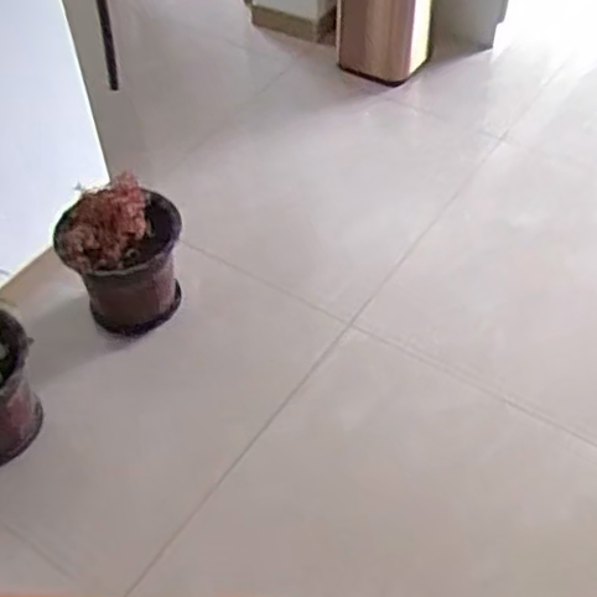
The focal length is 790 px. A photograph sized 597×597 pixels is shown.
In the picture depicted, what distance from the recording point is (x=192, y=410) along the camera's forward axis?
163.0cm

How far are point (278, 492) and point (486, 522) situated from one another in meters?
0.406

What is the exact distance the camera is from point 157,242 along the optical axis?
1508 mm

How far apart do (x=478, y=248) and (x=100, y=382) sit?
0.917 m

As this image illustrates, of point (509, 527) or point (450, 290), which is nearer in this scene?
point (509, 527)

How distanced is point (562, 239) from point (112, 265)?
1042 millimetres

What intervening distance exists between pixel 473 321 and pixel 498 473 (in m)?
0.384

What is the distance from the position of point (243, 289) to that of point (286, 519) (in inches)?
19.29

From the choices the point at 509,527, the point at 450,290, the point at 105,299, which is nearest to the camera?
the point at 509,527

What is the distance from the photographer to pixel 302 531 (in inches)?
60.76

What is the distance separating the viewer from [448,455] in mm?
1545

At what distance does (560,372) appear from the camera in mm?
1651

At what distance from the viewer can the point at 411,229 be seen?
1898 mm

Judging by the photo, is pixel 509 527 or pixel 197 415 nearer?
pixel 509 527

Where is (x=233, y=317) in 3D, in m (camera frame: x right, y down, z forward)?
(-0.138, 0.041, 1.662)

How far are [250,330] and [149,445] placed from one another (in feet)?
1.053

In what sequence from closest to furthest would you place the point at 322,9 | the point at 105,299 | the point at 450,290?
the point at 105,299 < the point at 450,290 < the point at 322,9

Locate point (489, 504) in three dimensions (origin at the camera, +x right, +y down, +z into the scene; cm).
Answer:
(36.0, 38.9, 148.3)

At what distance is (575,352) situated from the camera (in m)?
1.684

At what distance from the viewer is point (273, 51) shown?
2325 millimetres

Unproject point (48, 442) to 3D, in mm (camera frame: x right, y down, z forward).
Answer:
(-520, 301, 1611)

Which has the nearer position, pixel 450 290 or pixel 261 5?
pixel 450 290

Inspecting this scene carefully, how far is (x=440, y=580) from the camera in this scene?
4.683 feet
